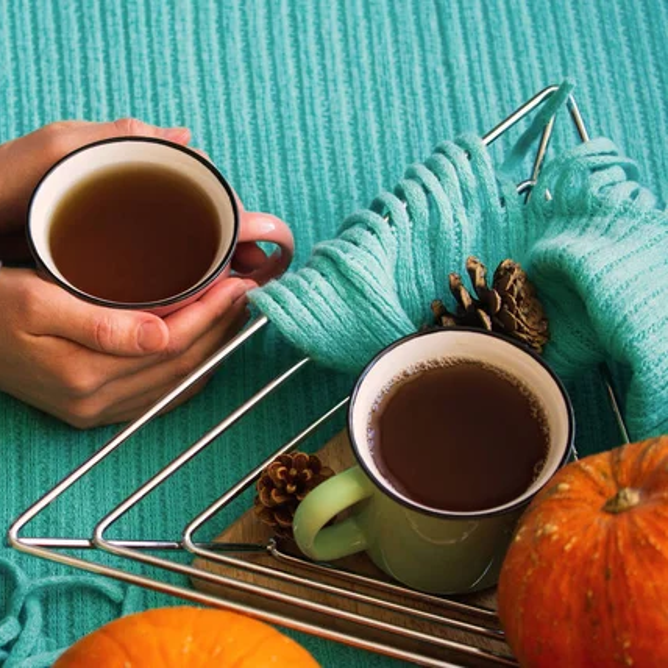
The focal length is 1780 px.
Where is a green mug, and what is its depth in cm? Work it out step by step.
Location: (412, 522)
Endpoints: (372, 559), (522, 347)
Apparent span = sqrt((522 - 372)^2 + (559 - 347)^2) = 260 px
True span ≈ 10.3 cm
Distance from the camera = focal length * true span / apparent span = 1780 * 10.3 / 260 = 70.5 cm
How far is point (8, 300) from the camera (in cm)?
80.9
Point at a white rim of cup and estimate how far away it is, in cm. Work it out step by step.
Location: (461, 356)
Endpoints: (347, 422), (573, 440)
Apparent span = sqrt((573 - 347)^2 + (440 - 422)^2) = 227 px
True span ≈ 8.7 cm
Distance from the camera = focal length * true span / apparent span = 1780 * 8.7 / 227 = 68.2 cm
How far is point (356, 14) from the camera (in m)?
0.972
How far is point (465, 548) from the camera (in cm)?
70.1
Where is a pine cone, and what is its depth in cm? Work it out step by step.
Location: (497, 303)
Endpoints: (450, 289), (547, 319)
Apparent span = sqrt((547 - 450)^2 + (319 - 289)^2) = 102 px
True span ≈ 4.2 cm
Distance from the camera = focal length * true span / apparent span = 1780 * 4.2 / 102 = 73.3 cm
